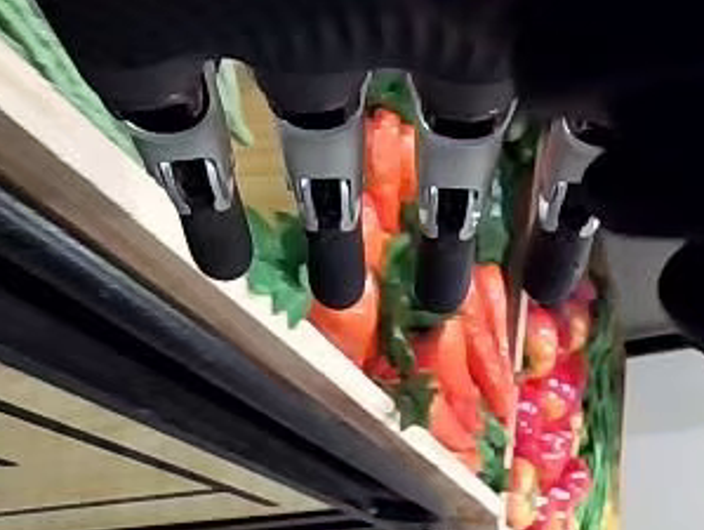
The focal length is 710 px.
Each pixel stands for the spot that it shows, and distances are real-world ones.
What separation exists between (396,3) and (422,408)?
356mm

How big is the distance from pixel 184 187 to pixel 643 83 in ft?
0.371

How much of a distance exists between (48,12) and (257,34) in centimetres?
2.3

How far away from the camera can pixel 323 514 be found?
70.2 cm

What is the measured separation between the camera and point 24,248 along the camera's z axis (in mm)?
229

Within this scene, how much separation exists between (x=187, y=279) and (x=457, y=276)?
106 millimetres

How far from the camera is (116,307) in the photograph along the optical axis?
25.7cm

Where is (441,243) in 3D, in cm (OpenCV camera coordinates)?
(2.2, -0.5, 17.7)

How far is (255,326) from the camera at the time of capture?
28.4 centimetres

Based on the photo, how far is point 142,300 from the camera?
258mm

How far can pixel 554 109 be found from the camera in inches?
2.77

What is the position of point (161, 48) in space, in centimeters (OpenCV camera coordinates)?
(-2.2, -2.5, 9.7)

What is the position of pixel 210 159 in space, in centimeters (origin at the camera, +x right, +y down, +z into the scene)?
(-2.6, -1.9, 15.2)

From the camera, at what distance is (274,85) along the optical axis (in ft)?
0.417

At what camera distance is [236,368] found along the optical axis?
0.307 m

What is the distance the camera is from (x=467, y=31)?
0.074m
